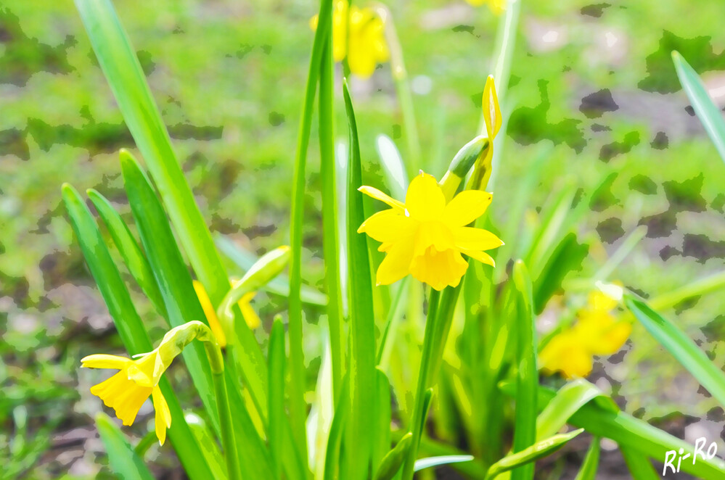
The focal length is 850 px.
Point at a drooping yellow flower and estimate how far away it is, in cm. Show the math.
Position in the image: (429, 233)
Edge pixels: (358, 231), (496, 236)
Span in the image = sqrt((496 - 358)^2 + (236 - 231)^2) = 138 px
True span ≈ 5.2 cm
Depth = focal length * true span / span in the image = 850 * 5.2 / 138 = 32.0 cm
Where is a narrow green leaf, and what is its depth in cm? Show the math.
Position in the image: (168, 275)
Edge pixels: (123, 151), (218, 431)
Span in the image = sqrt((218 - 123)^2 + (431 - 151)^2) = 296 px
True span ≈ 13.5 cm
Depth = focal length * true span / span in the image = 850 * 13.5 / 296 = 38.8 cm
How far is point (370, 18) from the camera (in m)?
0.54
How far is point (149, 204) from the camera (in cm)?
38.9
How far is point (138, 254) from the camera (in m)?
0.40
